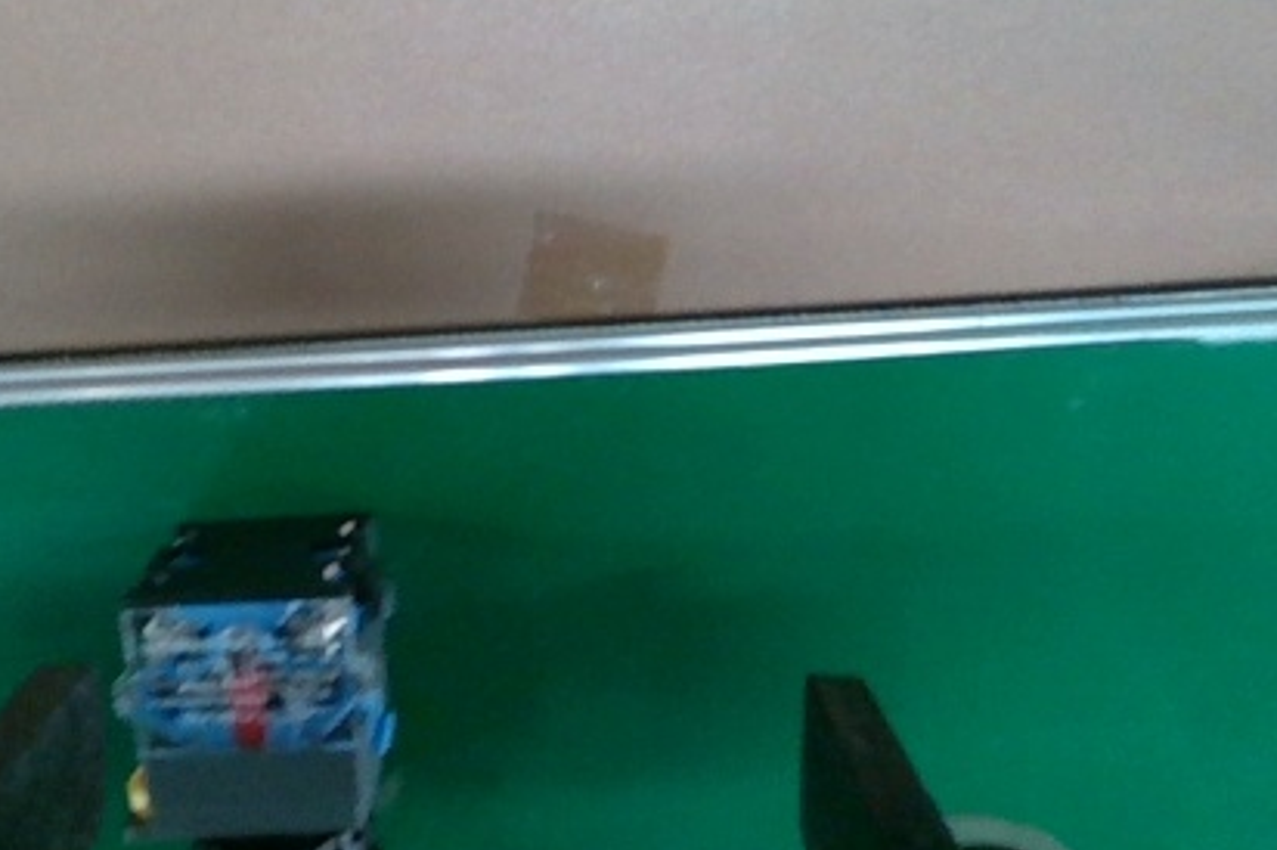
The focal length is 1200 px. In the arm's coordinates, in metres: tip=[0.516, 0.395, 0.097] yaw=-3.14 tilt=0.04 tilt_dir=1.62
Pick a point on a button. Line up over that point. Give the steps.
Button: pixel (255, 715)
Going straight down, the gripper lands at: (473, 598)
Error right in the image ≈ -0.029 m
Error up in the image ≈ -0.002 m
Image right, in the arm's axes = (cos(yaw), sin(yaw)) = (cos(-3.14), sin(-3.14)) = (-1.000, -0.002)
Image up, in the arm's axes = (-sin(yaw), cos(yaw)) = (0.002, -1.000)
Move = error right * image right + error up * image up = -0.029 * (-1.000, -0.002) + (-0.002) * (0.002, -1.000) = (0.029, 0.002) m
Target = tip + move = (0.516, 0.395) + (0.029, 0.002) = (0.545, 0.397) m
Length of the move = sqrt(0.029^2 + 0.002^2) = 0.029 m
Lined up to begin with (within 0.02 m)? 0.029 >= 0.02, so no
